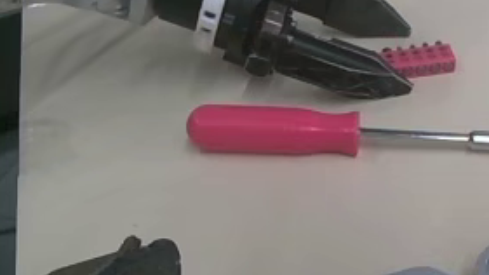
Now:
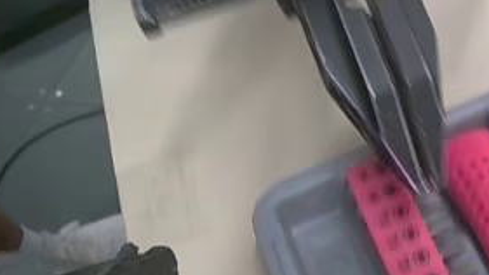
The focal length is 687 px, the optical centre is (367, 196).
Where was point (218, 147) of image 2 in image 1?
out of view
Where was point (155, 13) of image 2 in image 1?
moved
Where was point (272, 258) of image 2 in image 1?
out of view
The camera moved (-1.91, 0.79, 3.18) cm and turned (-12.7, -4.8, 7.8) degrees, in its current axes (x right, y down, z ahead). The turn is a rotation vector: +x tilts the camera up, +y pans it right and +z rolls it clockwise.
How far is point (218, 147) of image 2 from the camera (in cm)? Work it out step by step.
In image 1: out of view, so can't triangulate
Depth by eye: about 26.7 cm
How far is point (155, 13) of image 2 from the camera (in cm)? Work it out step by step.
In image 1: it moved, so can't triangulate
Depth by eye: about 19.7 cm
